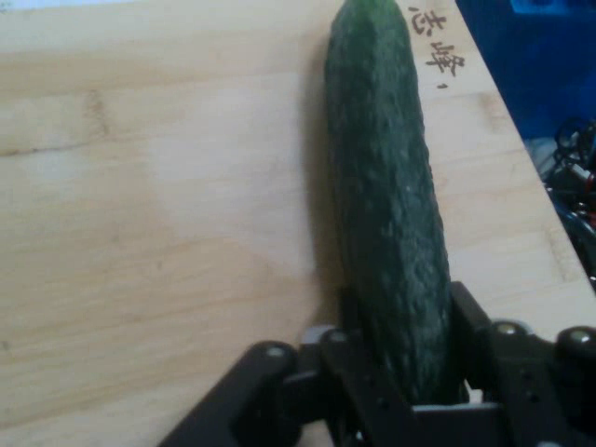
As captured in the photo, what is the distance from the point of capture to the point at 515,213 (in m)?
0.245

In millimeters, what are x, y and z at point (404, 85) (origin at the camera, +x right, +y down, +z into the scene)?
(37, -49, 199)

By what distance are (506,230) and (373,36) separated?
100 mm

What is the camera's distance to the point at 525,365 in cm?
11.7

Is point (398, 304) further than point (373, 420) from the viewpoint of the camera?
Yes

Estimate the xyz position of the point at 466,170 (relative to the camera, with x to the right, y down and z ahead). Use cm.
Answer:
(7.4, -2.3, 24.9)

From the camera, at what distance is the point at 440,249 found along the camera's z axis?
17.5 cm

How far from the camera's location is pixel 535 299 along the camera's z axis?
22.9cm

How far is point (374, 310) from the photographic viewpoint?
0.167 metres

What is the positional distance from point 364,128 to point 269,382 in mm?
98

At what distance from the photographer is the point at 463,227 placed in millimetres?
236

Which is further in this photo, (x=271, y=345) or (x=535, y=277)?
(x=535, y=277)

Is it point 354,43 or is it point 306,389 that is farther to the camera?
point 354,43

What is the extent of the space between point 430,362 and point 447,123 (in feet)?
0.440

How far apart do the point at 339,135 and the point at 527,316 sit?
0.348 ft

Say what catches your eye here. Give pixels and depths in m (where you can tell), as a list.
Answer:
- board [157,213]
- cucumber [387,204]: 0.176 m

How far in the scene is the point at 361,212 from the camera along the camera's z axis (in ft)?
0.590

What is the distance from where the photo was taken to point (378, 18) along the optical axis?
0.684 ft
